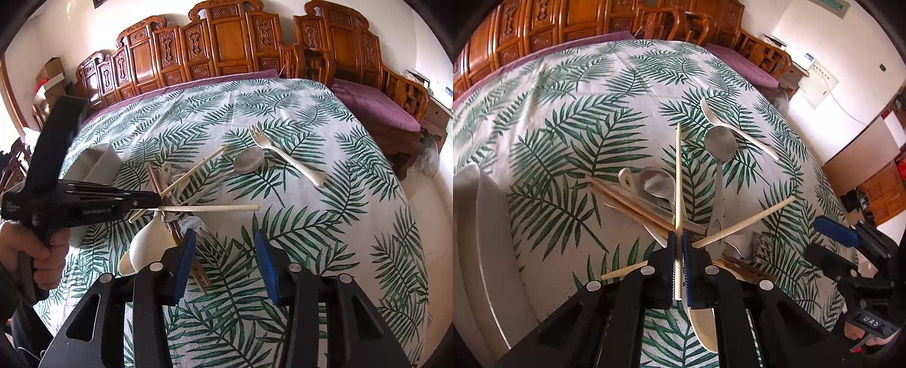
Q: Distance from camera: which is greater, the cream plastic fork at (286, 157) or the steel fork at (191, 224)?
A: The cream plastic fork
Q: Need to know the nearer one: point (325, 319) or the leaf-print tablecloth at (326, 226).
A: Point (325, 319)
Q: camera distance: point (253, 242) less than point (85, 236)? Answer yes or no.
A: Yes
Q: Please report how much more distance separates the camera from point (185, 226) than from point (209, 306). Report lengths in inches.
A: 2.2 inches
